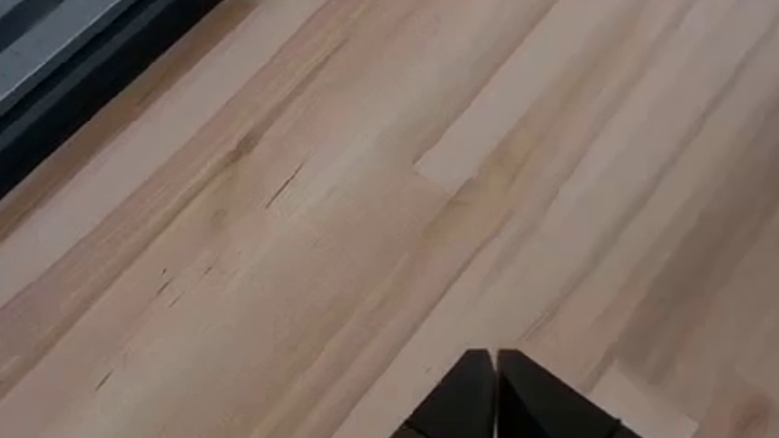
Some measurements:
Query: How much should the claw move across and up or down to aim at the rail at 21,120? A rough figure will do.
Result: left by 19 centimeters, up by 3 centimeters
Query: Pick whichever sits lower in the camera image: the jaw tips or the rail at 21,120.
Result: the jaw tips
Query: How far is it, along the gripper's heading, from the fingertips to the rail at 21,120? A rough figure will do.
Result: 16 centimeters
